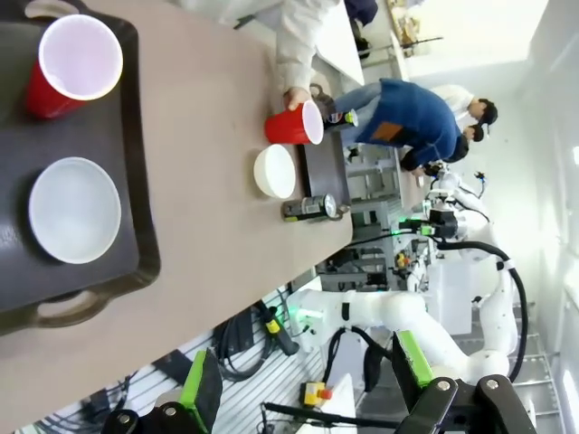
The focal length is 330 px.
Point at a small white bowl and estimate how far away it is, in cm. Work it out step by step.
Location: (274, 167)
Edge pixels: (274, 145), (274, 197)
Size in pixels = 197 - 145 = 52 px
Actual size ≈ 10.9 cm
Distance from the camera = focal length · actual size / size in pixels = 330 · 10.9 / 52 = 69.2 cm
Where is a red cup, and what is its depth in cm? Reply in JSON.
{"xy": [296, 127], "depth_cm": 67.3}
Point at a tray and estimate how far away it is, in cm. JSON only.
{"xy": [103, 131], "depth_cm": 37.9}
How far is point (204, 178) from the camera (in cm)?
54.9
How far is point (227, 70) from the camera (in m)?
0.619
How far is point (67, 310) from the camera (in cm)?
30.9
